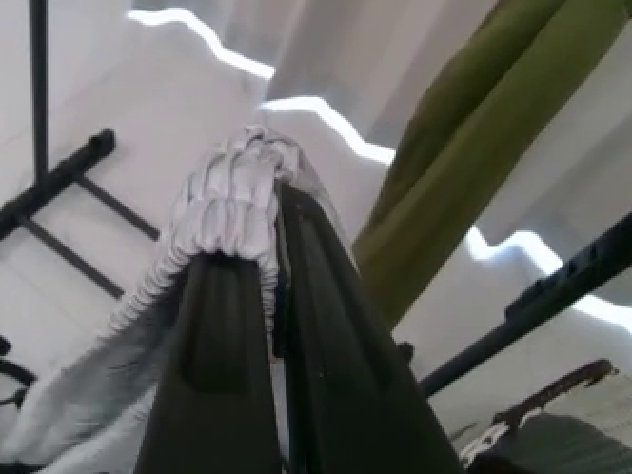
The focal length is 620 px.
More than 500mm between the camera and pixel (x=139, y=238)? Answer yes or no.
Yes.
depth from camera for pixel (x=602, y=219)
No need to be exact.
135cm.
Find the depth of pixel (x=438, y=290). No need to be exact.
132cm.
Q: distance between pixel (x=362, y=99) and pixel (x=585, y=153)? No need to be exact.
46cm.
